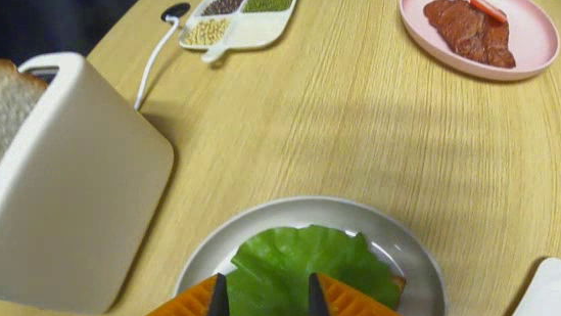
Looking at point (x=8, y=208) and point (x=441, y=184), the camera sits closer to point (x=8, y=208).
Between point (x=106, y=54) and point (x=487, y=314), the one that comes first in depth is point (x=487, y=314).
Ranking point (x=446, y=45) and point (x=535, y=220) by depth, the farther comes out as point (x=446, y=45).
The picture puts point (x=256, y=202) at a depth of 0.294 meters.
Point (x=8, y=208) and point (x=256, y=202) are 0.202 meters apart.
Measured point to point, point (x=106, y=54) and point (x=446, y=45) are 0.513 meters apart.
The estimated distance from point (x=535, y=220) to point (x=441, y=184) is 0.097 meters.
